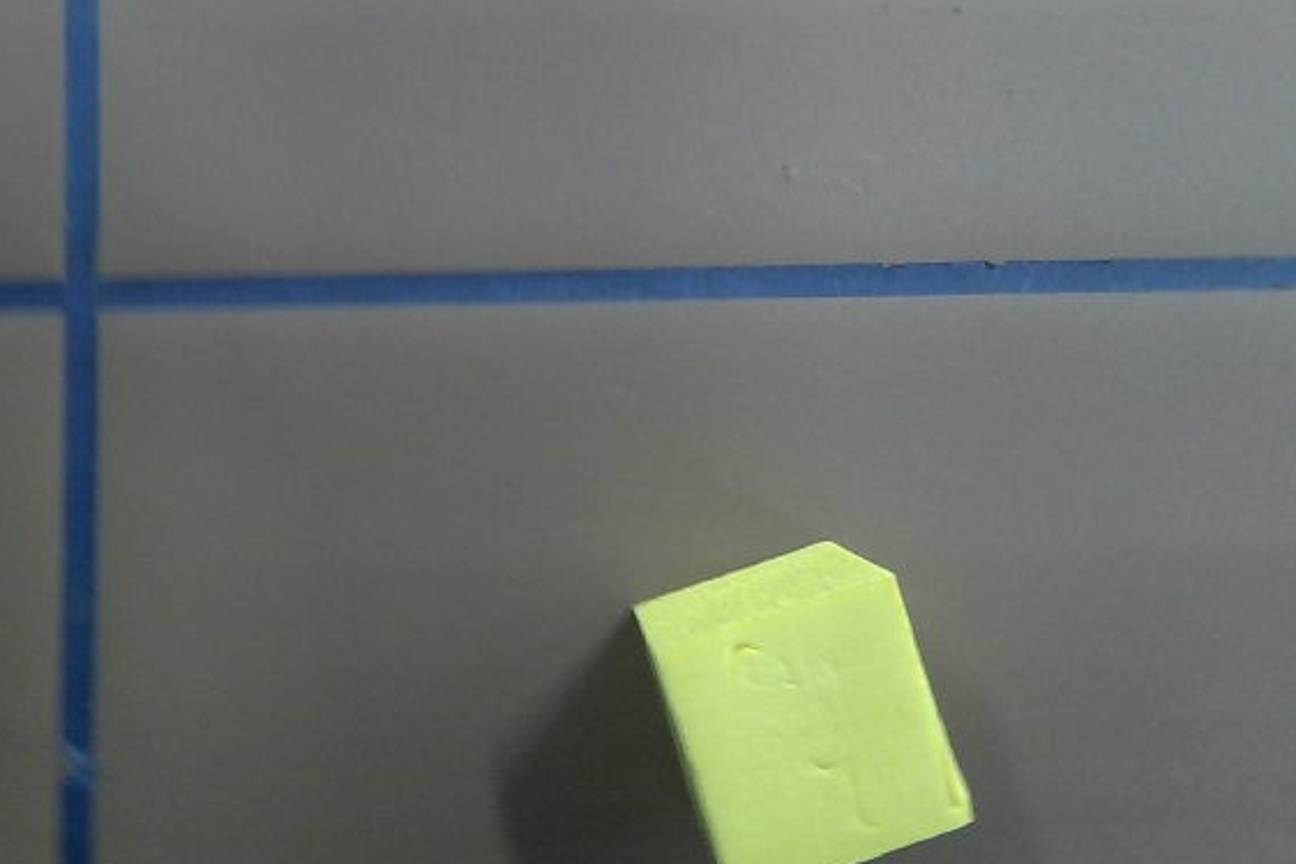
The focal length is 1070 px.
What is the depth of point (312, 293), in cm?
31.0
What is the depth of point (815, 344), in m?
0.32
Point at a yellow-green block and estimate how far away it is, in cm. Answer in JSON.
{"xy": [812, 740], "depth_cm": 24.9}
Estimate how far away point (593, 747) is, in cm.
30.7
